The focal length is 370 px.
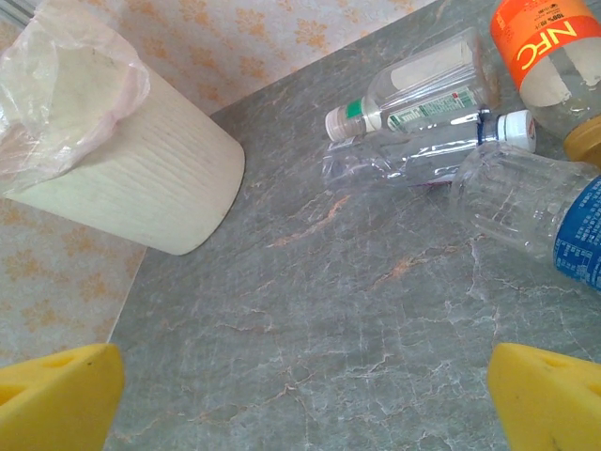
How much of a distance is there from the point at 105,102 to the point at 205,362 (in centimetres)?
31.4

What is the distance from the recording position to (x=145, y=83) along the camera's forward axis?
420mm

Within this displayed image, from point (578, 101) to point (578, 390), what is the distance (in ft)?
0.762

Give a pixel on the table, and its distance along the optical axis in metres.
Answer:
[310,310], 0.360 metres

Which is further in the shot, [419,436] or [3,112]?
[3,112]

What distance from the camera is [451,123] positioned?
28.6 centimetres

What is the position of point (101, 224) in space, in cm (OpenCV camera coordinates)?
(-27.5, 0.2, 49.5)

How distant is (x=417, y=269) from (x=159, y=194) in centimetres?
34.1

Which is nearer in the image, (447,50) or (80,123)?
(447,50)

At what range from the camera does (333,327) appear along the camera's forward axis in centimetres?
33.3

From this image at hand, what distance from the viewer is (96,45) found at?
1.286 feet

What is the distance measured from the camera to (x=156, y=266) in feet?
2.080

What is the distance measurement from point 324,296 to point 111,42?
369 millimetres

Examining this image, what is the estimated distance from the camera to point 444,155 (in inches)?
11.33

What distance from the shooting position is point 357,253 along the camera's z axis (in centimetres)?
35.2

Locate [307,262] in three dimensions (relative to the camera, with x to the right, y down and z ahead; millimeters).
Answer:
(3, 43, 392)

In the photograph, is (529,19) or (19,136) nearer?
(529,19)

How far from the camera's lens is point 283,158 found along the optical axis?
514 millimetres
